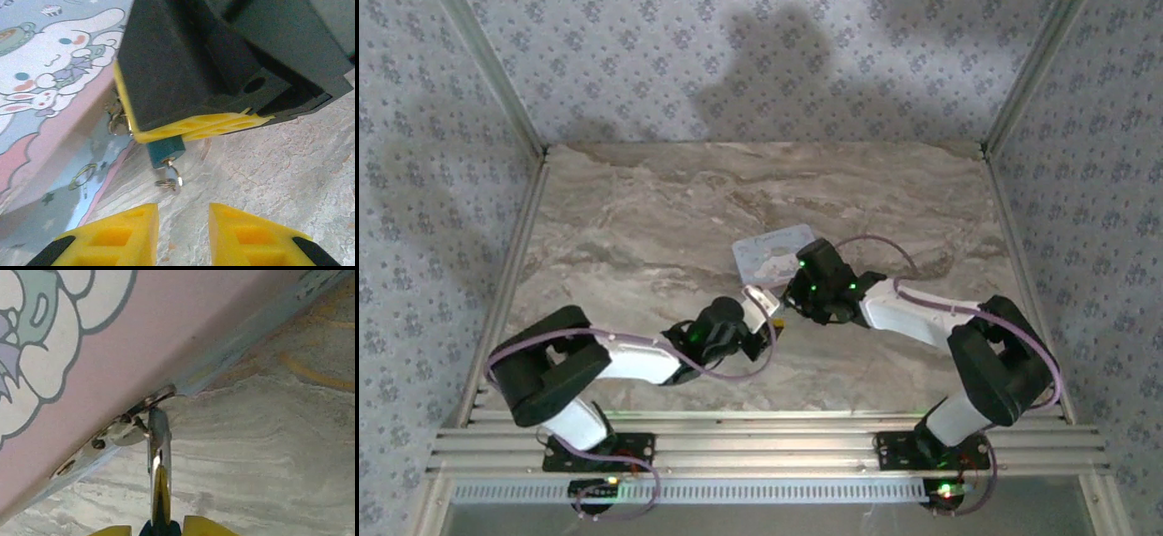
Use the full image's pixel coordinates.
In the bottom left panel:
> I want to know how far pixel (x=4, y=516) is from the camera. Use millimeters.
Somewhere near 93 millimeters.
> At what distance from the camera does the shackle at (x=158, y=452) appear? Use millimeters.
About 88 millimeters.
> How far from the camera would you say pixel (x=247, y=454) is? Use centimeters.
Looks like 14 centimeters.
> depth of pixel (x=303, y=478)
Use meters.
It's roughly 0.13 meters from the lens.
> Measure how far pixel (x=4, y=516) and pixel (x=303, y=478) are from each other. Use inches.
3 inches
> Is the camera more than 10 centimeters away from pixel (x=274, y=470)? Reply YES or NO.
YES
